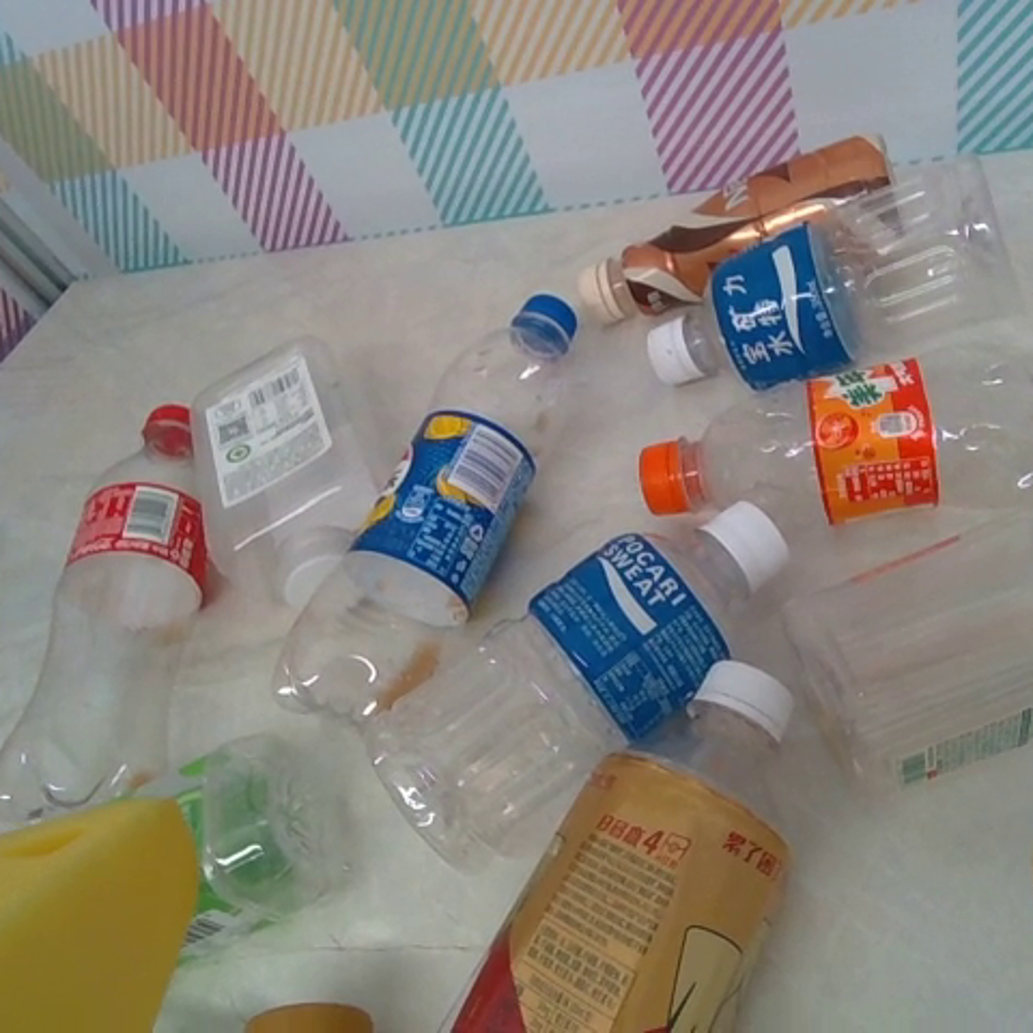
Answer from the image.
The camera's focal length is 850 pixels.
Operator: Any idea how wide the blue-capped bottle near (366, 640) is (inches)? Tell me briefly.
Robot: roughly 2.2 inches
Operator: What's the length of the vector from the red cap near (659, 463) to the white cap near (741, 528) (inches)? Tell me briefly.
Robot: About 2.1 inches.
